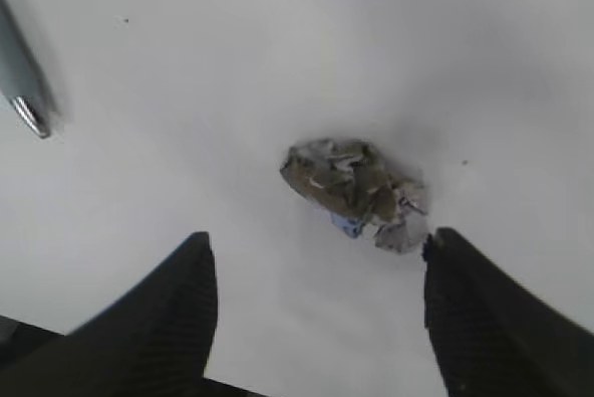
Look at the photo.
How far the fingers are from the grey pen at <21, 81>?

12.2 centimeters

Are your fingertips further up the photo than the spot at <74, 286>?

yes

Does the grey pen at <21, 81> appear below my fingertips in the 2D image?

no

